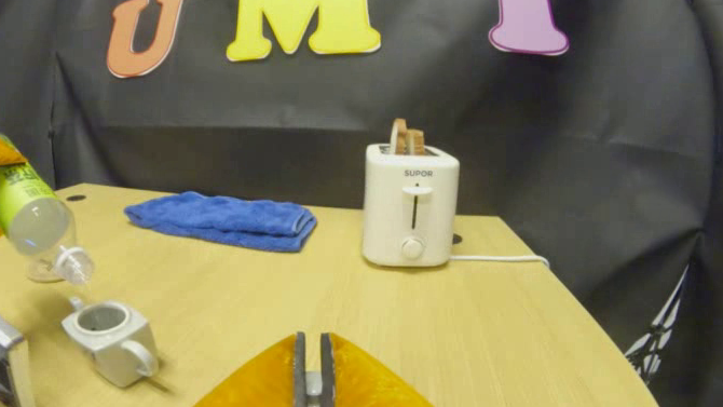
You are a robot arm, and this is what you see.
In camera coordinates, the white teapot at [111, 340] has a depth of 17 cm.
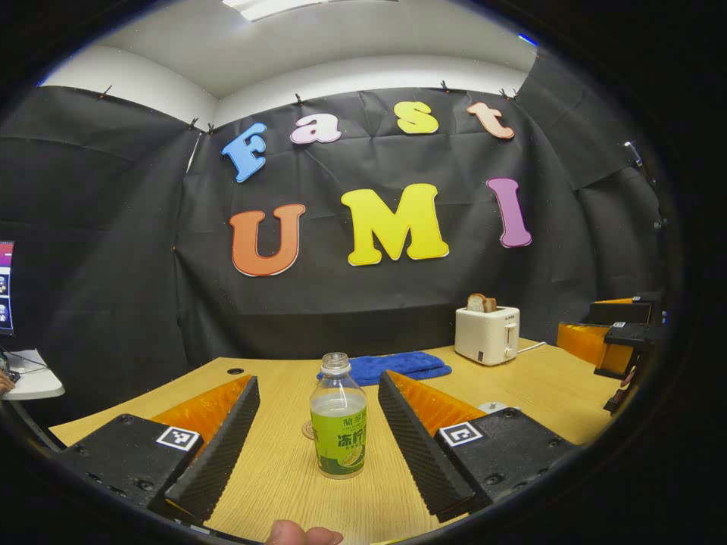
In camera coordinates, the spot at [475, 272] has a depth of 74 cm.
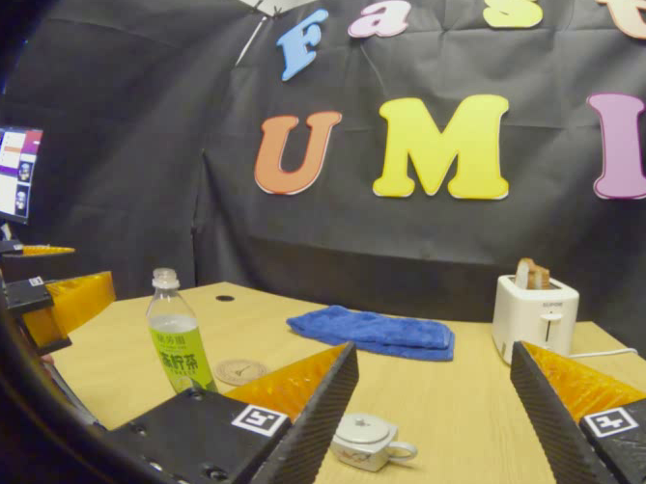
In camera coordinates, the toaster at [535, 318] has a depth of 39 cm.
